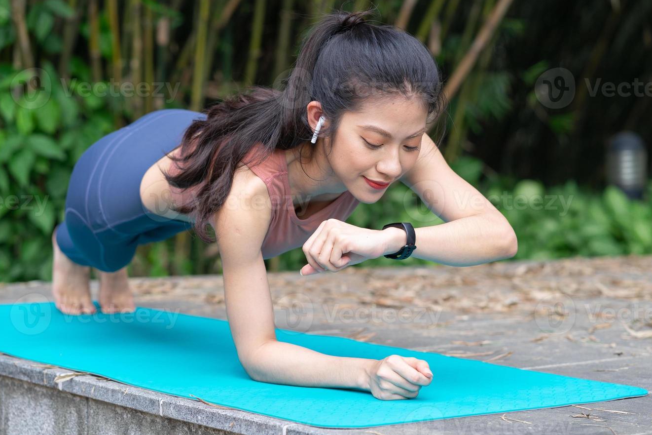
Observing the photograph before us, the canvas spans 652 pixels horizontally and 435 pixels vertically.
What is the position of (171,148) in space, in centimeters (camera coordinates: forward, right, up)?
(447, -42, 19)

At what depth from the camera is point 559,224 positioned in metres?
11.5

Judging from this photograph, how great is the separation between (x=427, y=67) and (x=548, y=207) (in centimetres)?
908

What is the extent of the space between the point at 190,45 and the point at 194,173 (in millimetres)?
5284

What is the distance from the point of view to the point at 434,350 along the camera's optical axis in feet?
14.9

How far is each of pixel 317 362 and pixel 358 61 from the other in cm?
62

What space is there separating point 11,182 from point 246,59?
210cm

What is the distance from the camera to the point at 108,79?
871 centimetres

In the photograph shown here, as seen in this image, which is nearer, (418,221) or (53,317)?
(53,317)

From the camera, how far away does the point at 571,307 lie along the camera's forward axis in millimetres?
6140

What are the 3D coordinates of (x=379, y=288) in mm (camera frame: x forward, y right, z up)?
(7406, 243, -320)

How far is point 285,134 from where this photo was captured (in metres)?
3.61

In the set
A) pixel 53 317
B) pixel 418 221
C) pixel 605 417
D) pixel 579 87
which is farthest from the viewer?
pixel 579 87

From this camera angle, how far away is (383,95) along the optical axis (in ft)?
10.5

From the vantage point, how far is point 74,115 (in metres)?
8.10

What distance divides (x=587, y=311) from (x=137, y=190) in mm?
2184

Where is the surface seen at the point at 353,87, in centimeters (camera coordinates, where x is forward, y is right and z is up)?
(325, 6, 26)

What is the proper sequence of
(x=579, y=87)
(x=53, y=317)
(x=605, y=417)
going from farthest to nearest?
1. (x=579, y=87)
2. (x=53, y=317)
3. (x=605, y=417)

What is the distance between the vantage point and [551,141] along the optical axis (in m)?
16.2

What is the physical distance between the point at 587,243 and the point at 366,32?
25.8 ft

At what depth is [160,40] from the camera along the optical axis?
8484 mm

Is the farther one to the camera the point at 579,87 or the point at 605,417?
the point at 579,87

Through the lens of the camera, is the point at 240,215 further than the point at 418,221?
No
